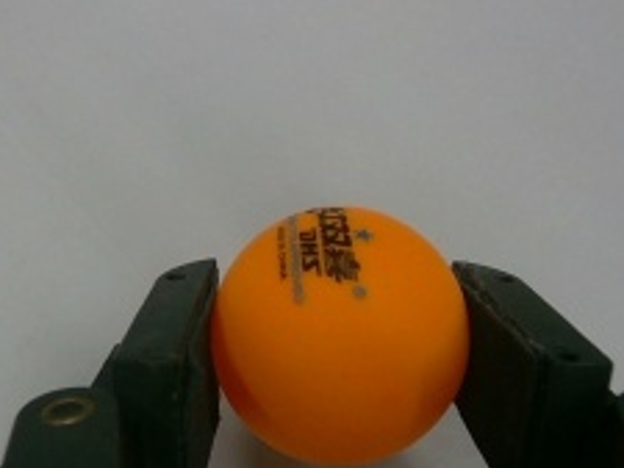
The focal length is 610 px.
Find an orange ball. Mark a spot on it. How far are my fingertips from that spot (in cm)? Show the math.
Where the fingertips would meet: pixel (332, 308), depth ≈ 11.2 cm
Orange ball: pixel (339, 322), depth ≈ 6.4 cm
Ahead = object depth − fingertip depth = 6.4 − 11.2 = -4.8 cm
Right of the fingertips ≈ -0.3 cm
Down from the fingertips ≈ -0.1 cm
Distance = √(ahead² + right² + down²) = √((-4.8)² + (-0.3)² + (-0.1)²) = 4.8 cm
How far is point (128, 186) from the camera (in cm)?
14.1
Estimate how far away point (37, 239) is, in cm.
13.4
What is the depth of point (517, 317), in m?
0.076
